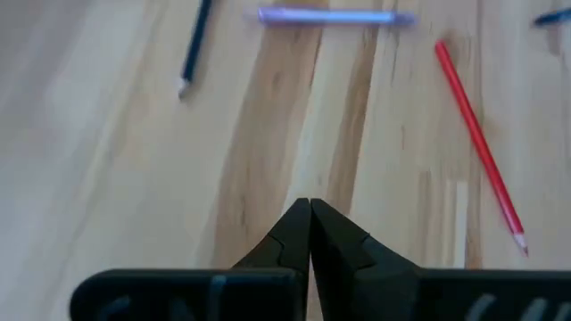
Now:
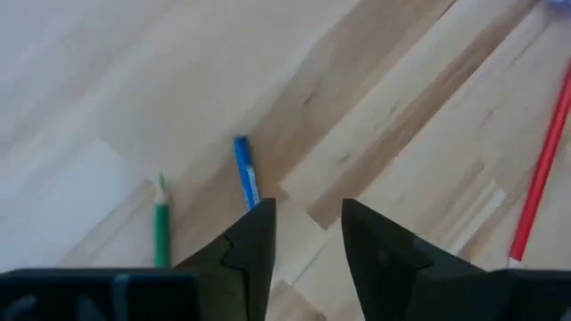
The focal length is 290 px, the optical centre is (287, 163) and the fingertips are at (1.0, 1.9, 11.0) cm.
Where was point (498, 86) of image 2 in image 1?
[394, 105]
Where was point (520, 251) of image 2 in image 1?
[518, 222]
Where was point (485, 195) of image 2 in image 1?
[450, 194]
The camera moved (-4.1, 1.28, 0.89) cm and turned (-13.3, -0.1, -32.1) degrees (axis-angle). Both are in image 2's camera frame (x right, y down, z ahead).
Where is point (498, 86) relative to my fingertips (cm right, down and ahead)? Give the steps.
Same point in image 1: (394, 105)
Lens distortion: small
Corrected for the turn = (394, 105) rotated by (13.3, 0.1, 32.1) degrees = (434, 106)
Shift in x = 434 - 498 = -64 px
Pixels from centre = 434 - 287 = 147 px
Depth = (focal length × move right - pixels from centre × move ahead) / shift = (290 × (-4.1) - 147 × 0.89) / (-64) = (-1189 - 130.83) / (-64) = -1319.83 / (-64) = 20.6 cm
Right of the camera ≈ 15.2 cm
Down from the camera ≈ -5.6 cm
Offset = (right, down, depth) - fingertips = (15.2, -5.6, 20.6) - (1.0, 1.9, 11.0) = (14.2, -7.5, 9.6) cm
Would closing now pinch that exact spot? no
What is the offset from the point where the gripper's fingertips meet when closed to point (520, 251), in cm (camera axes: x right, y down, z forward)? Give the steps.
Same point in image 1: (518, 222)
Lens distortion: small
Corrected for the turn = (518, 222) rotated by (13.3, 0.1, 32.1) degrees = (459, 263)
Shift in x = 459 - 520 = -61 px
Pixels from centre = 459 - 287 = 172 px
Depth = (focal length × move right - pixels from centre × move ahead) / shift = (290 × (-4.1) - 172 × 0.89) / (-61) = (-1189 - 153.08) / (-61) = -1342.08 / (-61) = 22.0 cm
Right of the camera ≈ 18.0 cm
Down from the camera ≈ 6.8 cm
Offset = (right, down, depth) - fingertips = (18.0, 6.8, 22.0) - (1.0, 1.9, 11.0) = (17.0, 4.9, 11.0) cm
Would closing now pinch that exact spot? no
